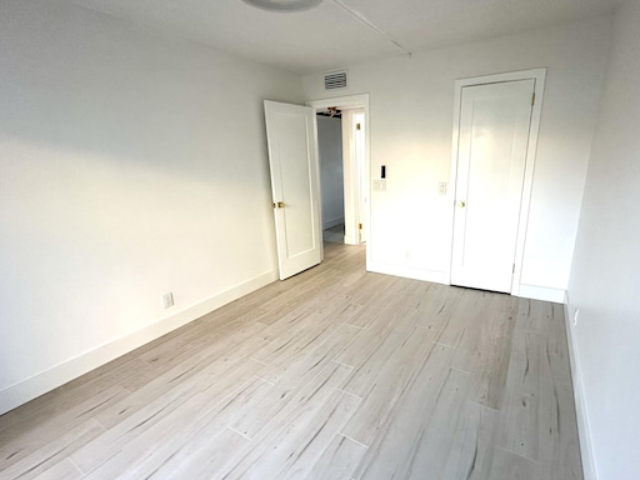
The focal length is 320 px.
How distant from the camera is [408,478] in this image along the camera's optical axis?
1412 millimetres

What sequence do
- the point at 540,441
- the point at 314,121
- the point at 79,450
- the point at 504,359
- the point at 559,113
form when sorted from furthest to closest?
the point at 314,121 > the point at 559,113 > the point at 504,359 > the point at 79,450 > the point at 540,441

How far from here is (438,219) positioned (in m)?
3.41

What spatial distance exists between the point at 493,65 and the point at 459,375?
8.94ft

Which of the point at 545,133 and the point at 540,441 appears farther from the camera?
the point at 545,133

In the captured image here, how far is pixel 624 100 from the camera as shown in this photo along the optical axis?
1580 millimetres

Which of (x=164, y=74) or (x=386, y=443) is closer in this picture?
(x=386, y=443)

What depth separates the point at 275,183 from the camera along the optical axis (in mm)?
3683

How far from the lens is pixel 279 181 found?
373cm

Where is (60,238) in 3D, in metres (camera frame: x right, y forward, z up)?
(-1.71, 2.28, 0.01)

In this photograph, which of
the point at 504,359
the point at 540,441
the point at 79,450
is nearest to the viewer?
the point at 540,441

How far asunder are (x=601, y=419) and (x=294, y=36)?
323 cm

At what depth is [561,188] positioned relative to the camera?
2682mm

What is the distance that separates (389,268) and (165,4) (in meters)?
3.20

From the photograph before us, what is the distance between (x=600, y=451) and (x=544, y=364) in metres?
0.98

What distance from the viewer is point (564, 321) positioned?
99.8 inches

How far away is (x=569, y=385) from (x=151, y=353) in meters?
3.01

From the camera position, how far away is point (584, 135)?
2.51 meters

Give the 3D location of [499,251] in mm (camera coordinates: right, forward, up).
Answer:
(1879, 3104, -124)

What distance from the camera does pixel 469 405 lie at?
5.87 ft

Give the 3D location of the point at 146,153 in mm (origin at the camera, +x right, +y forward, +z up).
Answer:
(-1348, 2661, 687)

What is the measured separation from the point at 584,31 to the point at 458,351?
108 inches
